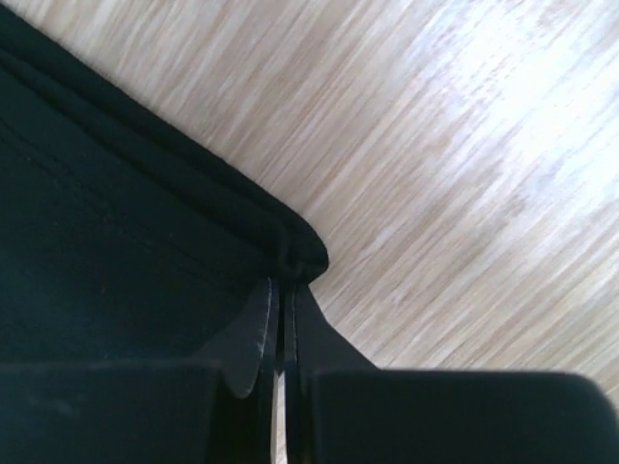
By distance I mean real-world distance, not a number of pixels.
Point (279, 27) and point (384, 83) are 0.032 meters apart.
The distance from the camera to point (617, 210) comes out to 0.140 meters.
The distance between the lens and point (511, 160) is 0.138 meters.
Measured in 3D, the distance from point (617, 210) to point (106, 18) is 0.152 meters.
